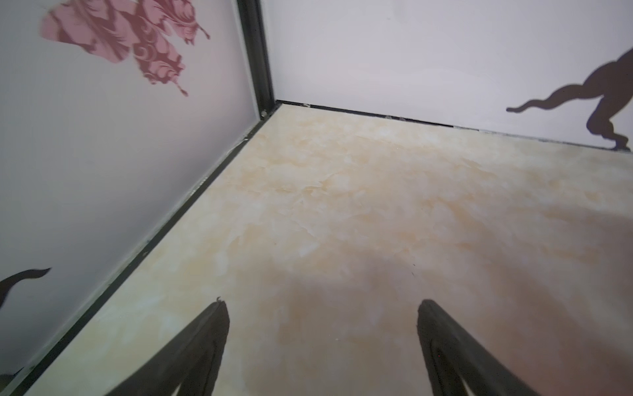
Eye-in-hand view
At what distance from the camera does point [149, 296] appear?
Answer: 7.5 in or so.
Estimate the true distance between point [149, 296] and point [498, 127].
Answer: ~22.2 in
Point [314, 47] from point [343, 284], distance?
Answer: Straight line: 15.4 in.
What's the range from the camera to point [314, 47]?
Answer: Close to 16.3 in.
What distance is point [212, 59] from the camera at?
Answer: Point [212, 59] sits about 13.7 in away.
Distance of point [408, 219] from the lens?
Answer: It's 10.0 in away.
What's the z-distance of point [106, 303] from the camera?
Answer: 7.3 in, roughly.
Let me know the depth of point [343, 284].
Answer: Roughly 8.0 in.
